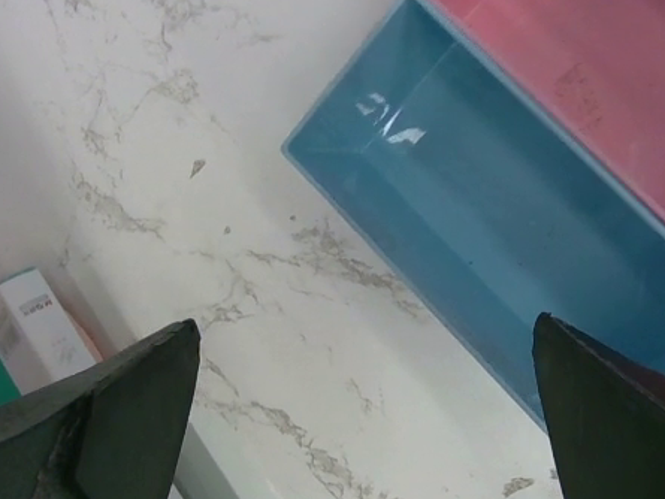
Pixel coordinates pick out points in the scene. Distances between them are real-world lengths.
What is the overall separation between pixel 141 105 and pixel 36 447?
280 mm

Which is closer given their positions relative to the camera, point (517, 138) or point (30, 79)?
point (517, 138)

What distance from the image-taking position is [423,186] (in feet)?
0.89

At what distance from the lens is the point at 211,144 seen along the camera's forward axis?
1.037 ft

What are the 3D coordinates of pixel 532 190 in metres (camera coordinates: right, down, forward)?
(0.088, -0.026, 0.252)

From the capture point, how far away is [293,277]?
0.30 m

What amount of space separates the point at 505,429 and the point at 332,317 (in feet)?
0.33

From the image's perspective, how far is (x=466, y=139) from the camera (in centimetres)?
26.2

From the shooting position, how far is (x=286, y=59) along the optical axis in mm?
295

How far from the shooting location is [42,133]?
361 mm

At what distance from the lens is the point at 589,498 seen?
0.354ft

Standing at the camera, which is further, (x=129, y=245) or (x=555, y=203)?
(x=129, y=245)

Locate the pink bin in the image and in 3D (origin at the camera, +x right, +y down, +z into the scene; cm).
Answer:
[661,91], at (13.3, -6.4, 22.8)

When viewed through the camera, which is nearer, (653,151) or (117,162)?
(653,151)

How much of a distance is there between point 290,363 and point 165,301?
83mm

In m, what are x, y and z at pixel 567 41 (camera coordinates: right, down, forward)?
(0.098, -0.087, 0.240)

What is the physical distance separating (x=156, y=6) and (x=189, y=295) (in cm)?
15.7

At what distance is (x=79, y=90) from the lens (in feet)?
1.14
